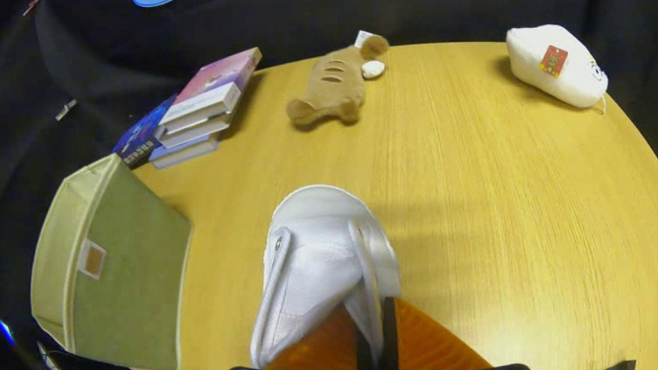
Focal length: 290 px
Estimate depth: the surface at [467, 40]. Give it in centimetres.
about 58.1 centimetres

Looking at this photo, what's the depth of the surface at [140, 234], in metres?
about 0.286 metres

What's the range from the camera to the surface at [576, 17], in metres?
about 0.428 metres

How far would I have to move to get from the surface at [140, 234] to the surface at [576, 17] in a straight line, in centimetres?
about 108.2 centimetres

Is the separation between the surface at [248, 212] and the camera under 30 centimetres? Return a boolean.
false

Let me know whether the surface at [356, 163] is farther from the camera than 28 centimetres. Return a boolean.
true

